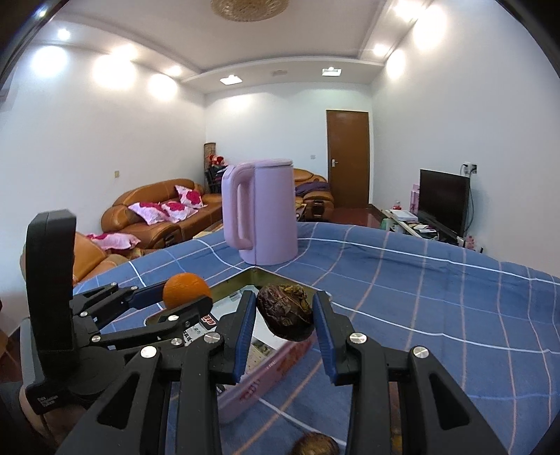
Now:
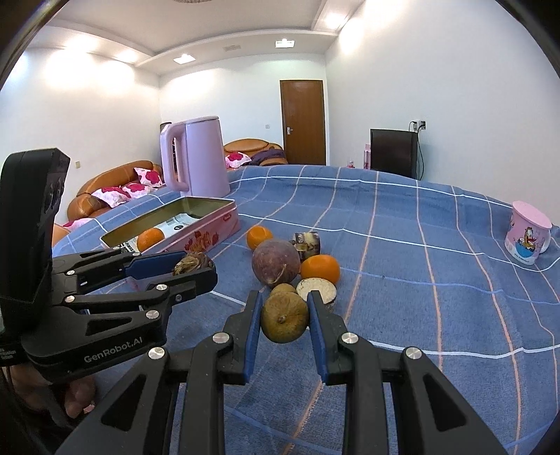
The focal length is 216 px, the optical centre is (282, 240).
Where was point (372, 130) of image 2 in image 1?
[422, 171]
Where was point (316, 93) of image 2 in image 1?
[361, 125]
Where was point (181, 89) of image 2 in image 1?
[226, 110]
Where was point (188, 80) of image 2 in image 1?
[234, 102]
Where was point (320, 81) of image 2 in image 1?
[366, 113]
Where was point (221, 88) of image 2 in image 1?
[267, 114]
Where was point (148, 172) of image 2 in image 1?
[189, 191]
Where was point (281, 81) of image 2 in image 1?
[327, 111]
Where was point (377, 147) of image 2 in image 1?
[425, 189]
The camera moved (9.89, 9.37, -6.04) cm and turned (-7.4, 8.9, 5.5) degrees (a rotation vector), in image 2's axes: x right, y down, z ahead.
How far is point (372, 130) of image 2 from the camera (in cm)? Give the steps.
In image 1: (422, 171)
Lens distortion: too large to triangulate
Depth ≈ 183.7 cm
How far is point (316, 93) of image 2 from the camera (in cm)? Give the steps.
In image 1: (361, 125)
Lens distortion: too large to triangulate
Depth ≈ 364.2 cm
